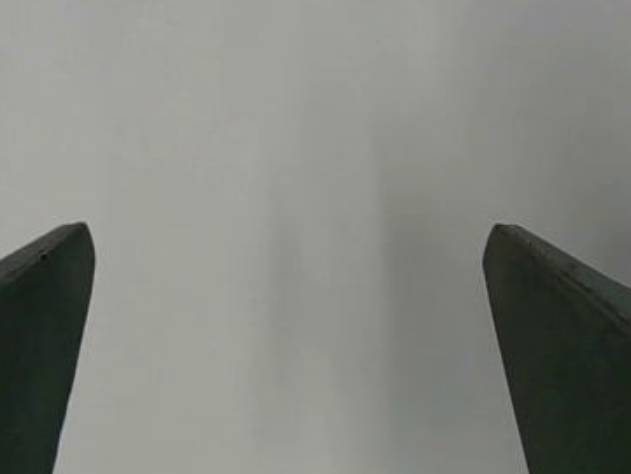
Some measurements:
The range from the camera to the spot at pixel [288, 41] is twenty-seven centimetres.
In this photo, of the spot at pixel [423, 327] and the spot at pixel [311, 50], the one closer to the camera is the spot at pixel [423, 327].
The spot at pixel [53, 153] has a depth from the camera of thirty-four centimetres.
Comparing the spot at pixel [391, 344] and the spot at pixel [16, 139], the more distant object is the spot at pixel [16, 139].
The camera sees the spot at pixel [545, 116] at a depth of twenty-one centimetres.
